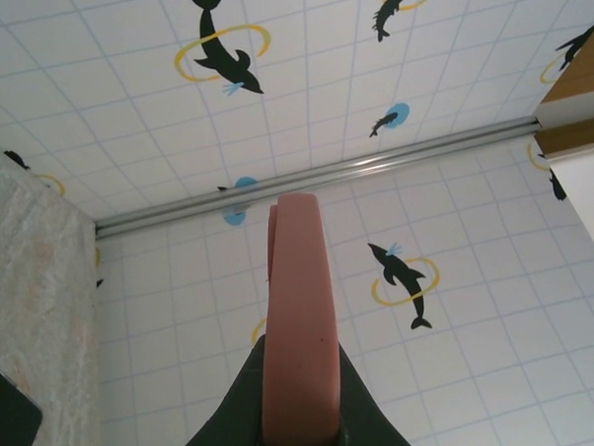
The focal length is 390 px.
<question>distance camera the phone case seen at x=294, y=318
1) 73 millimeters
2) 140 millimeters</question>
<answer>1)</answer>
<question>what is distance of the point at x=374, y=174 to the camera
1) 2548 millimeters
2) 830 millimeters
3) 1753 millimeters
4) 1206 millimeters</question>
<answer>2)</answer>
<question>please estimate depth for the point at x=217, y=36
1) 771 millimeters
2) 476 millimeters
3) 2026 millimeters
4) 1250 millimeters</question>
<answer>2)</answer>
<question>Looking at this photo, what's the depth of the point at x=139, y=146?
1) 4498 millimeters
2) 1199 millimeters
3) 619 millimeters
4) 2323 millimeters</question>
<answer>3)</answer>
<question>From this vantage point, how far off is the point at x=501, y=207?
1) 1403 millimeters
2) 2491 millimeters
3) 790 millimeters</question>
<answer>3)</answer>
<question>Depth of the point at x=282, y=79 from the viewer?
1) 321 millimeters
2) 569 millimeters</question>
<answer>2)</answer>
